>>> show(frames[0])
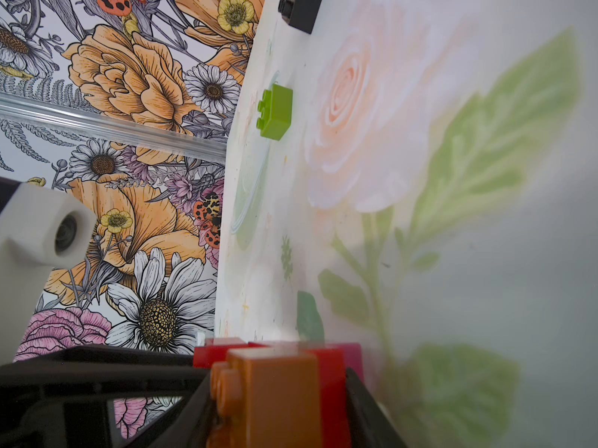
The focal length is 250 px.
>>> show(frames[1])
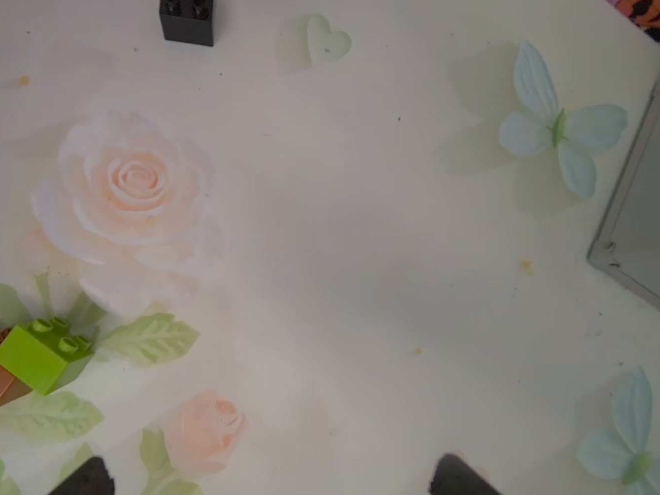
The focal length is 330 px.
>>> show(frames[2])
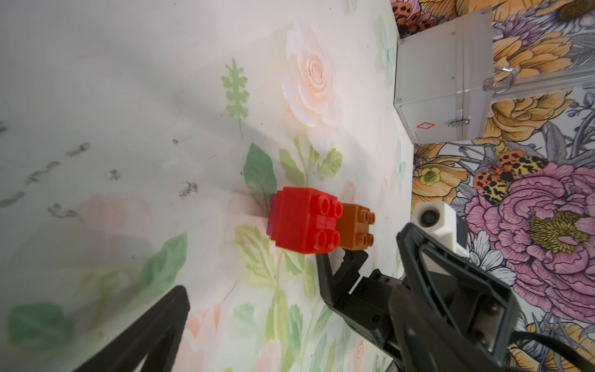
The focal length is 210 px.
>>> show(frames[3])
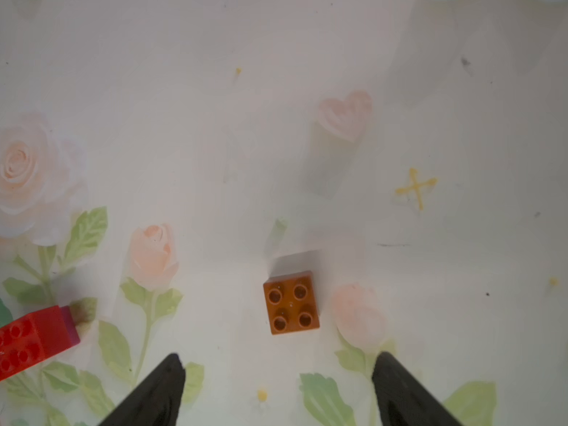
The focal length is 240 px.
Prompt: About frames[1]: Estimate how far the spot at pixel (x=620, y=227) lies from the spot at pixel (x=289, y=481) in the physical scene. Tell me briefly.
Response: Roughly 11 in.

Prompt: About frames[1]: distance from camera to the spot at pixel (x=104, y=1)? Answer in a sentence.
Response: It's 8 in away.

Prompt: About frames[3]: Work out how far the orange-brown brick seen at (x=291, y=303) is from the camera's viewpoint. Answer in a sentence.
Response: It's about 6 in away.

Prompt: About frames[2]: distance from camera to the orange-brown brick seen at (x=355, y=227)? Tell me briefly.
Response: Estimated at 6 in.

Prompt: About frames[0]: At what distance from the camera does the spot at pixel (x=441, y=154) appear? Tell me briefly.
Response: Estimated at 3 in.

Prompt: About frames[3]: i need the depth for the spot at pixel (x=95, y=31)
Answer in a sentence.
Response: It's 8 in away.

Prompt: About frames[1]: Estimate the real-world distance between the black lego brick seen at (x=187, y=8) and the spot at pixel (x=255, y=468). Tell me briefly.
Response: Estimated: 11 in.

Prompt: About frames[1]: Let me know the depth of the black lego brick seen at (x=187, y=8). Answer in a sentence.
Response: That's 8 in.

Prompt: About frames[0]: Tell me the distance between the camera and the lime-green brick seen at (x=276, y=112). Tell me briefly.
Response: 9 in.

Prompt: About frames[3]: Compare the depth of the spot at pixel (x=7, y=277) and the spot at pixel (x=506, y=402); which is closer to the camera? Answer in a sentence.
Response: It looks like the spot at pixel (x=506, y=402) is nearer.

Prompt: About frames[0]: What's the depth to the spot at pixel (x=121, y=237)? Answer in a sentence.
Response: It's 22 in away.

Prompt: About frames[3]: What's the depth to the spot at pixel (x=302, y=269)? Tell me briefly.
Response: Depth: 7 in.

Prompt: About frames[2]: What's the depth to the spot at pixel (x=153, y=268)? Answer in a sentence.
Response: Its depth is about 4 in.

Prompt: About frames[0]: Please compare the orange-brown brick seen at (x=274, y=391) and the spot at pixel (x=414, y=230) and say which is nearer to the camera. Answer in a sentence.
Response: The orange-brown brick seen at (x=274, y=391) is in front.

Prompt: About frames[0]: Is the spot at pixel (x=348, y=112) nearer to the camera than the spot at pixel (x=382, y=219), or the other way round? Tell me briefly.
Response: Closer: the spot at pixel (x=382, y=219)

